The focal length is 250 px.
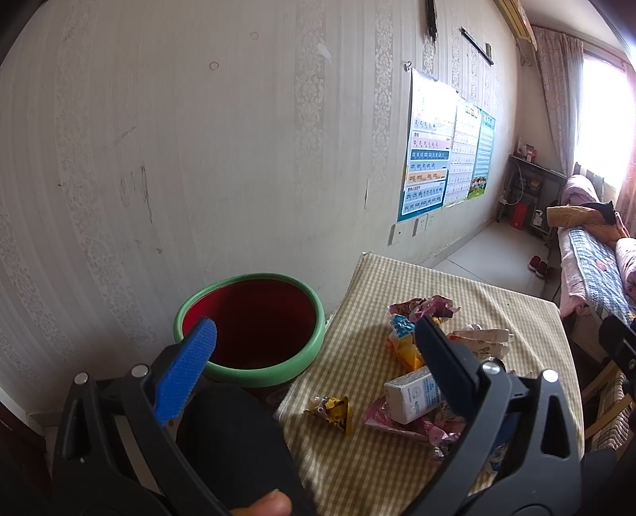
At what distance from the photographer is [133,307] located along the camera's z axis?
0.449m

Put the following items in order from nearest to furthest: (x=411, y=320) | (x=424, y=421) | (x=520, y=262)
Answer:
1. (x=424, y=421)
2. (x=411, y=320)
3. (x=520, y=262)

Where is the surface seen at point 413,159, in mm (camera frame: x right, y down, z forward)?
(361, -334, 814)

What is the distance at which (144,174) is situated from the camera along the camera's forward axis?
0.365 metres

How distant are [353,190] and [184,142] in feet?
1.575

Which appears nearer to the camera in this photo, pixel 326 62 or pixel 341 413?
pixel 341 413

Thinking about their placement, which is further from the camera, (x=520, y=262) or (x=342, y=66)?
(x=520, y=262)

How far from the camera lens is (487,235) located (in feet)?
5.785

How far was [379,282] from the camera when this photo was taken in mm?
501

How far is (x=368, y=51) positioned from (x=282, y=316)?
2.336 ft

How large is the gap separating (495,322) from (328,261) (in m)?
0.519

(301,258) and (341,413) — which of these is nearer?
(341,413)

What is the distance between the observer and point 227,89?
0.382m

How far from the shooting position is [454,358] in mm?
73

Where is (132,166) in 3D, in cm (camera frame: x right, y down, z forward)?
(-34.4, -15.6, 34.4)

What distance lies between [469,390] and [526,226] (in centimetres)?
289.9

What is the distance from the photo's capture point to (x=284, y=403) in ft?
0.848

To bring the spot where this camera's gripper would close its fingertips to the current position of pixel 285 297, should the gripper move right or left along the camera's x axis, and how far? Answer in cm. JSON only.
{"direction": "left", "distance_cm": 5.9}

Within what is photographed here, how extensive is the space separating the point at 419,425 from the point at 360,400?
0.291 ft

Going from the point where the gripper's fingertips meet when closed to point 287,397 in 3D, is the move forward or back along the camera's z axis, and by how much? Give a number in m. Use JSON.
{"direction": "forward", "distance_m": 0.140}

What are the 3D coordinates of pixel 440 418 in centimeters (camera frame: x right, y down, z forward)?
(14.4, 19.6, 20.6)

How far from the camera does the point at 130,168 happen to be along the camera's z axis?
0.343 m

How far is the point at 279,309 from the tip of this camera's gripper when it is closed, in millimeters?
362

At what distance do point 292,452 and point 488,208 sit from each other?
7.397 ft

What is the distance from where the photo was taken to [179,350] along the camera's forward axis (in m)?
0.078

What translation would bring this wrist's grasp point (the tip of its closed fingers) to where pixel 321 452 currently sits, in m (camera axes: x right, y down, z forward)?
(0.006, 0.203, 0.083)

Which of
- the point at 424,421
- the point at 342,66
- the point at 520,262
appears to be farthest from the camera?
the point at 520,262
